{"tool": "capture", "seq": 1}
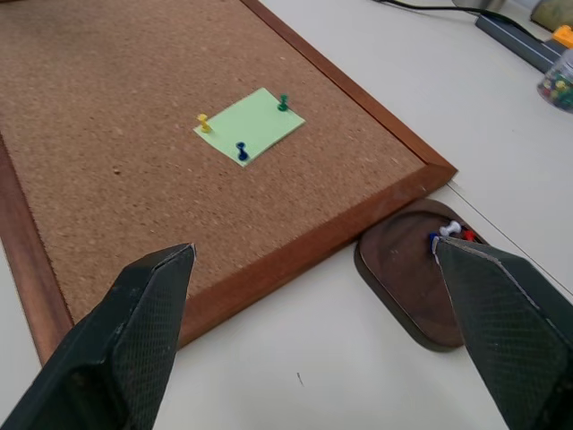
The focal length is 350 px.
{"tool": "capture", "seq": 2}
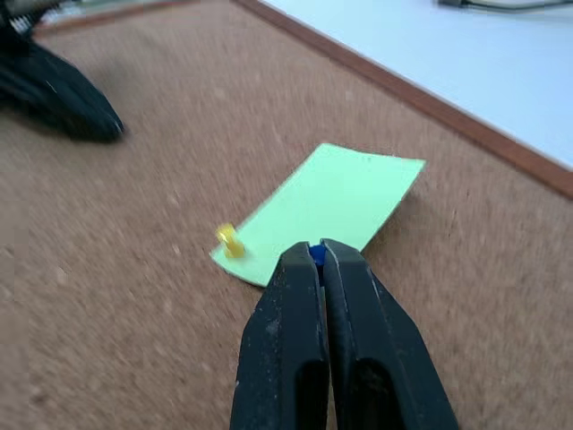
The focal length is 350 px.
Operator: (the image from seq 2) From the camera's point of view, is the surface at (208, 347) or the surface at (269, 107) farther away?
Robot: The surface at (269, 107) is the more distant one.
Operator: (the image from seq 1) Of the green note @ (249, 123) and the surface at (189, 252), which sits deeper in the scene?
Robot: The green note @ (249, 123) lies farther out.
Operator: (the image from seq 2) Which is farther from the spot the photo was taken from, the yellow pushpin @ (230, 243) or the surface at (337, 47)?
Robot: The more distant is the surface at (337, 47).
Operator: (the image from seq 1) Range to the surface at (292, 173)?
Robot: I'd estimate 25.3 cm.
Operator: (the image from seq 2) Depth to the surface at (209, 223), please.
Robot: 13.9 cm, roughly.
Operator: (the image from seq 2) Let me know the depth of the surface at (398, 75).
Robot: Depth: 21.5 cm.
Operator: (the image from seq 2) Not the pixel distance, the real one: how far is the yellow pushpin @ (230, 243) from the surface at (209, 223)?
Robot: roughly 2.0 cm
